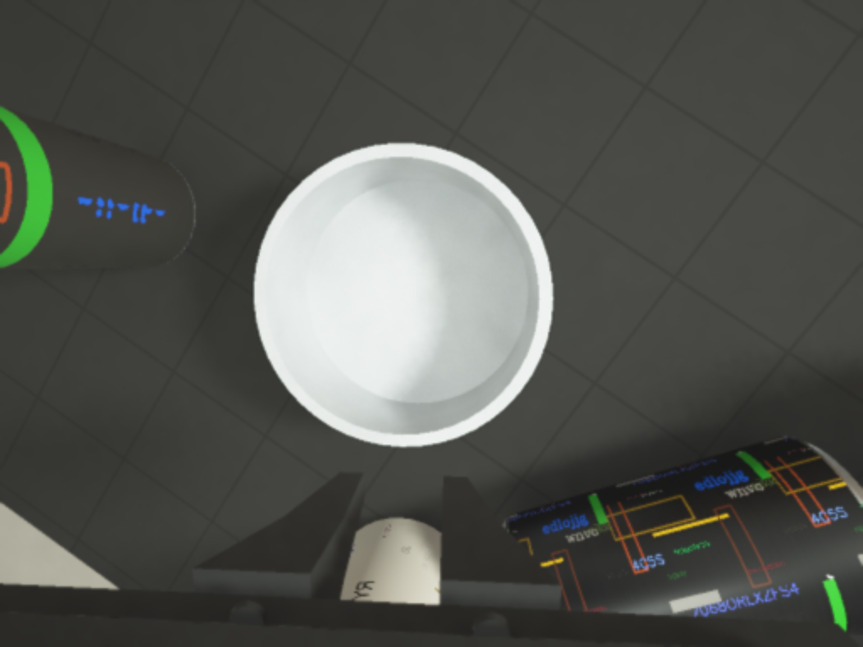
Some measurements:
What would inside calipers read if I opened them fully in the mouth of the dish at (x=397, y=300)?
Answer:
10.2 cm
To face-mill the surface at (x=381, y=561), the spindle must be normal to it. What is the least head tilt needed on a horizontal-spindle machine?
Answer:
0°
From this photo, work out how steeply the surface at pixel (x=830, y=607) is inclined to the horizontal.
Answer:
6°
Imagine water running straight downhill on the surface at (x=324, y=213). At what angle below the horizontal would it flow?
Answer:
86°
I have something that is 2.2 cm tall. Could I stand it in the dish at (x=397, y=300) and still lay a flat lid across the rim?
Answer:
Yes
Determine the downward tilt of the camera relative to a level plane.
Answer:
80°
